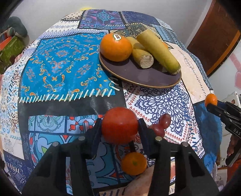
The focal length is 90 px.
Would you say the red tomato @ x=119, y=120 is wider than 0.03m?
yep

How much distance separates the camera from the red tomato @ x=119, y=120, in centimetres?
About 9.7cm from the camera.

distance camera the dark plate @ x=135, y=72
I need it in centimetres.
Approximately 17.3cm.

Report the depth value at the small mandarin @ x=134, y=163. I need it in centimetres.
8.9cm or so.

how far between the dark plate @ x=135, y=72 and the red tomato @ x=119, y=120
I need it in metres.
0.109m or so.

